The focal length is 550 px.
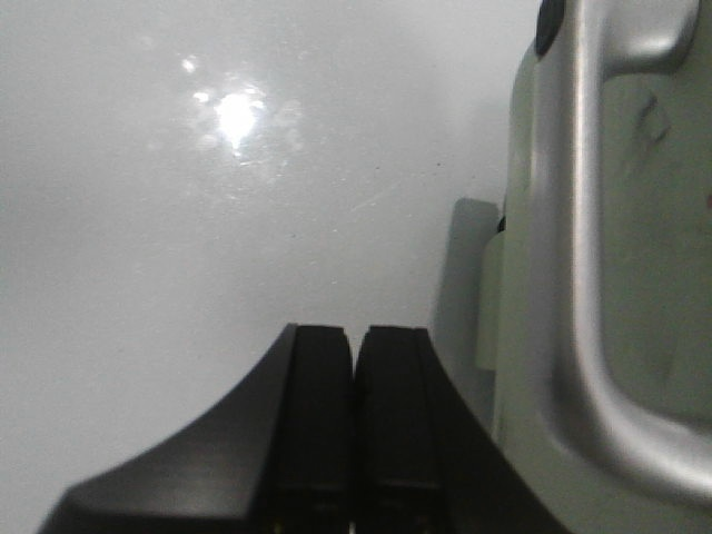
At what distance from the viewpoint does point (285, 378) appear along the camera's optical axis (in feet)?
0.300

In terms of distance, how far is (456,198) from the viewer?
0.378 m

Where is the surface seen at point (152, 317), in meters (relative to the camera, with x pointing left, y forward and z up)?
(0.114, 0.309, -0.041)

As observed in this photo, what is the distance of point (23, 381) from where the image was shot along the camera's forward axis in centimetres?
28.5

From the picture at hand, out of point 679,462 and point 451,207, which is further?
point 451,207

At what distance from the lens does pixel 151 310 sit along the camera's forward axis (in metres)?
0.310

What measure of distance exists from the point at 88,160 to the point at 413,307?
214mm

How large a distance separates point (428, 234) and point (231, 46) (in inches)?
7.07

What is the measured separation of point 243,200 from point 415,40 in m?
0.178

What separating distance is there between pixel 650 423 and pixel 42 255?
0.976 ft

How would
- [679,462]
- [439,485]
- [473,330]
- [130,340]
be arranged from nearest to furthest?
[439,485]
[679,462]
[130,340]
[473,330]

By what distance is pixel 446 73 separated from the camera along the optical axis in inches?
15.81

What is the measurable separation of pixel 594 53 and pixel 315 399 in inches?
4.37

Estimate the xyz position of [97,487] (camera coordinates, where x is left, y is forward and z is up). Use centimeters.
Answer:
(3.0, 6.3, -2.8)

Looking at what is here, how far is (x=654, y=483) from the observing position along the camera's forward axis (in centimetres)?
12.2

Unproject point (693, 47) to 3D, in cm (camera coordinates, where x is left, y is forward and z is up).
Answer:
(-10.2, 16.7, 6.0)

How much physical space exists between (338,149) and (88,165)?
5.95 inches

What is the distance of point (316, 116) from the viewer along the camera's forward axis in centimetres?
36.6

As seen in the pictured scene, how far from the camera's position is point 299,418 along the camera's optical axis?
0.272ft

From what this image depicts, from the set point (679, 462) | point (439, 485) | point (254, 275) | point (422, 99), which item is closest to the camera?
point (439, 485)

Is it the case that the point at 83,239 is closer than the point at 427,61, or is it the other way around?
the point at 83,239

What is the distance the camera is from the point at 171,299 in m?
0.314
